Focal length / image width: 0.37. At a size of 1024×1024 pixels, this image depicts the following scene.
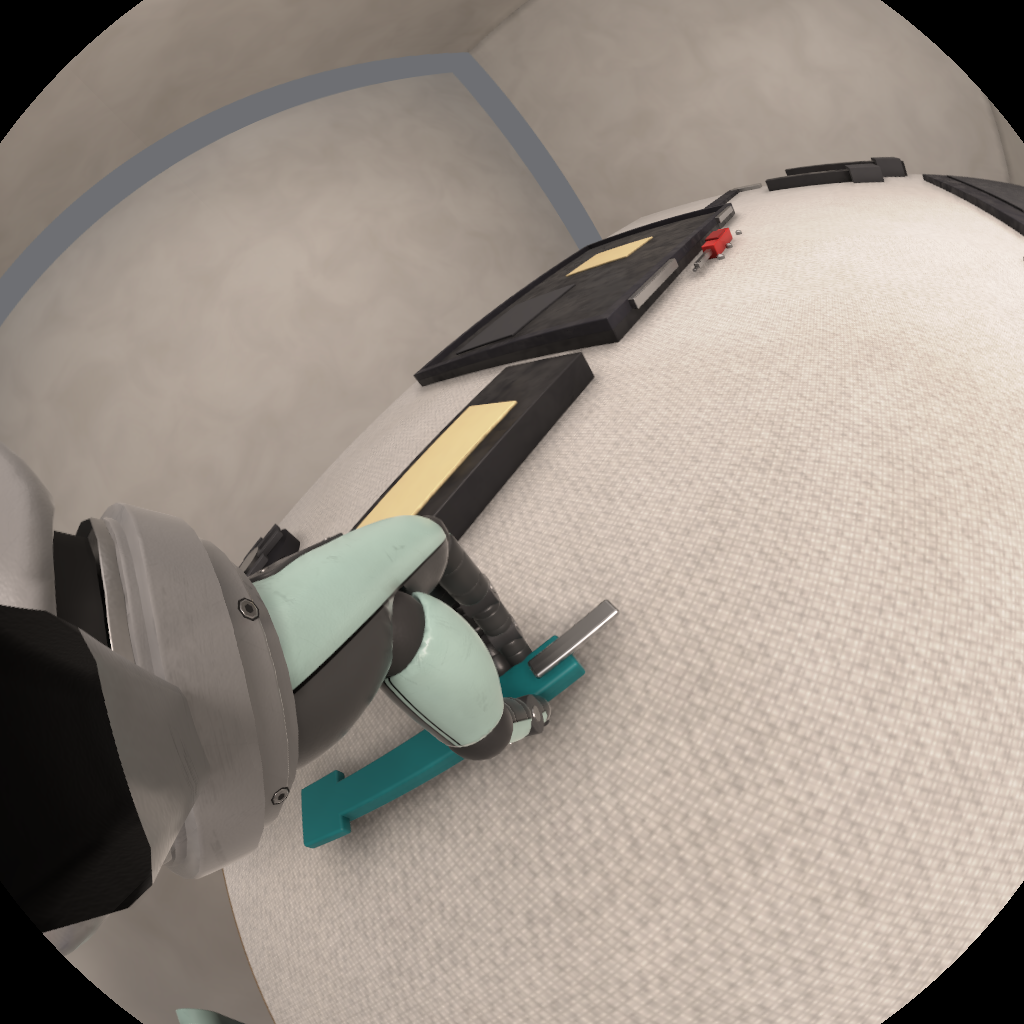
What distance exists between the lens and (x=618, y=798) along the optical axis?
122 millimetres

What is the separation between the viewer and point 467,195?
2067 millimetres

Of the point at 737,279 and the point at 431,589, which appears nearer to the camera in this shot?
the point at 431,589

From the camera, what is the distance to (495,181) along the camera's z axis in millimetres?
2168

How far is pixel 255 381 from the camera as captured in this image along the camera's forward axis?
1.576 meters

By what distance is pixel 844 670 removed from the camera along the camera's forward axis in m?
0.102

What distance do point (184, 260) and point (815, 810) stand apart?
2537mm

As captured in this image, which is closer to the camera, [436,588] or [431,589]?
[431,589]

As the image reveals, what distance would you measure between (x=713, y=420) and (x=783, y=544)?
120mm

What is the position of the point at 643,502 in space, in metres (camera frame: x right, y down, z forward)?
(0.083, -0.006, 0.231)

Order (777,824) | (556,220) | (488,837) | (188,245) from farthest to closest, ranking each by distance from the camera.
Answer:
(556,220) → (188,245) → (488,837) → (777,824)

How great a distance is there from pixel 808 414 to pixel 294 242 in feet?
7.874

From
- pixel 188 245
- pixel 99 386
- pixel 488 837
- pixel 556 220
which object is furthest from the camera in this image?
pixel 556 220

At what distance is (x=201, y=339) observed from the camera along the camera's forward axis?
1.333 metres

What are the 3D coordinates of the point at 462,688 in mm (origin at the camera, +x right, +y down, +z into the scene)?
(-12, 44, 87)

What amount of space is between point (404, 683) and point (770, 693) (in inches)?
5.47

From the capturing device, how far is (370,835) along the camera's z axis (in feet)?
0.510

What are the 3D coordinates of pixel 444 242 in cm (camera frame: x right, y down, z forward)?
(-44.9, -179.2, 206.3)

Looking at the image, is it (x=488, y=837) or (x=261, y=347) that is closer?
(x=488, y=837)

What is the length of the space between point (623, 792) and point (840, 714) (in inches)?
3.69

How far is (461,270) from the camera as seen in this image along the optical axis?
7.175 feet

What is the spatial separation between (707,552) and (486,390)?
1.103ft

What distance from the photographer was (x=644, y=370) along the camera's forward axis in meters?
0.344
